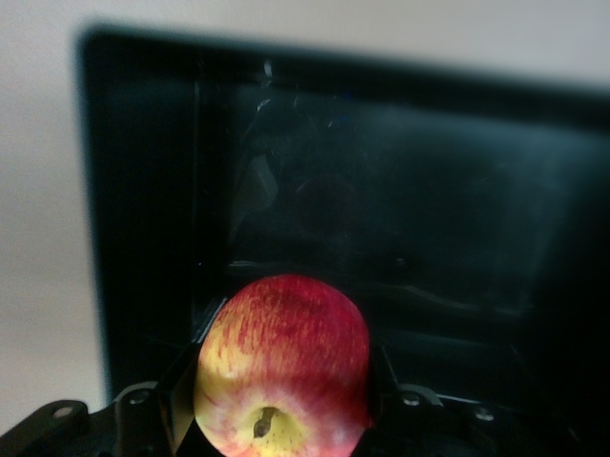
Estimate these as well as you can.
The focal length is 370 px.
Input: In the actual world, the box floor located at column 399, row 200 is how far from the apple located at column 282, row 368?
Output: 15.5 cm
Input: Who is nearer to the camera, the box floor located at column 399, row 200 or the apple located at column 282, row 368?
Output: the apple
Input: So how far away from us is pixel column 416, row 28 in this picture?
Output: 21.1 cm
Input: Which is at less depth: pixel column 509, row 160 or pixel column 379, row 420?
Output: pixel column 379, row 420
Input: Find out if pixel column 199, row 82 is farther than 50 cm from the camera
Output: no
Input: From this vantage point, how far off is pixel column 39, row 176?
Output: 27.5 cm
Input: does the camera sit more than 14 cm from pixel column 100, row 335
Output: yes
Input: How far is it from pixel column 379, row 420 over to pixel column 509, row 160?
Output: 19.1 cm
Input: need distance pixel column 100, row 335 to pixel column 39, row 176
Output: 15.9 cm
